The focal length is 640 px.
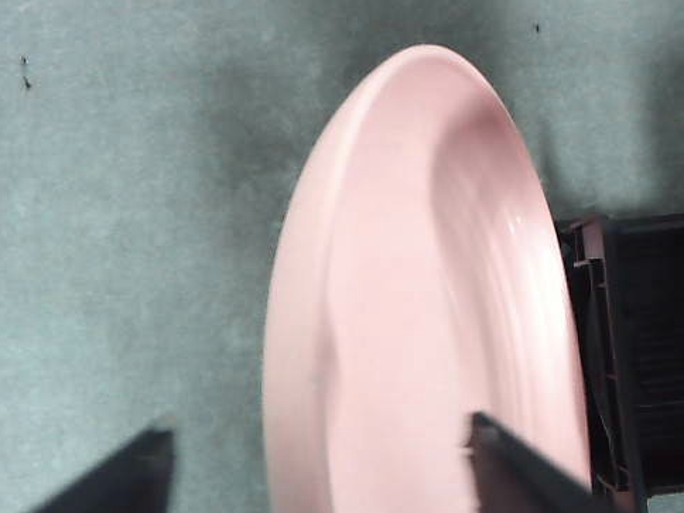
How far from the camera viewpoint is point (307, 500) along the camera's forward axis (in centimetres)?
11.0

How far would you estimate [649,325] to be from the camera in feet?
0.906

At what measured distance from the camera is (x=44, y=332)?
288 millimetres

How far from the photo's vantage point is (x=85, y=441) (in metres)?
0.282

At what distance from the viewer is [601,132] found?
29.4cm

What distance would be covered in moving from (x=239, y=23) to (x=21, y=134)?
11.3cm

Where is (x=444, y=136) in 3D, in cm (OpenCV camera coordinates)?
(3.5, -4.1, 22.1)

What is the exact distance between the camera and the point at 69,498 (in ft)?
0.294

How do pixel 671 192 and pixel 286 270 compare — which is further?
pixel 671 192

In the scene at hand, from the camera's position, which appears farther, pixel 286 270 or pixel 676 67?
pixel 676 67

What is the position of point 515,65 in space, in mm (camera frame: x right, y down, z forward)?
(78, -86, 298)

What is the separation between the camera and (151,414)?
0.283 metres

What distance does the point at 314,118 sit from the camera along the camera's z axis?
0.297 meters

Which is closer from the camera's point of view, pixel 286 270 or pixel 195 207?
pixel 286 270

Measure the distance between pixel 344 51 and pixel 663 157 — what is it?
15.0cm

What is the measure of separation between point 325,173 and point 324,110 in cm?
17.0

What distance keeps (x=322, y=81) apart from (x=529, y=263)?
0.126 meters

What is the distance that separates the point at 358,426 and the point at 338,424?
0.038 ft

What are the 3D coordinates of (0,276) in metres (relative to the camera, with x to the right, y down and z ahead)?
(-0.156, 0.009, 0.291)

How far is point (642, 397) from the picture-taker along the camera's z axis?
0.275 m
